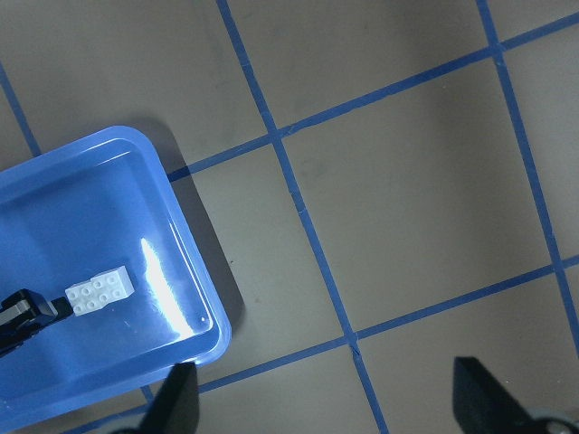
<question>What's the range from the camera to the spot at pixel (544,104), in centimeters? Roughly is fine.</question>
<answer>43</answer>
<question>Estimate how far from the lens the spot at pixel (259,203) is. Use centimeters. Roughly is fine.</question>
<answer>45</answer>
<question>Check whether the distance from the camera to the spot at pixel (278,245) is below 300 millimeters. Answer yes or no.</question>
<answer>No</answer>
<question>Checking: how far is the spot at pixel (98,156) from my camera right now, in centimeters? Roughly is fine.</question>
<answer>44</answer>
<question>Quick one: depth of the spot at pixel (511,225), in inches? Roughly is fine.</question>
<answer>18</answer>
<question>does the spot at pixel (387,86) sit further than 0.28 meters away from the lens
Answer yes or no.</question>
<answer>Yes</answer>
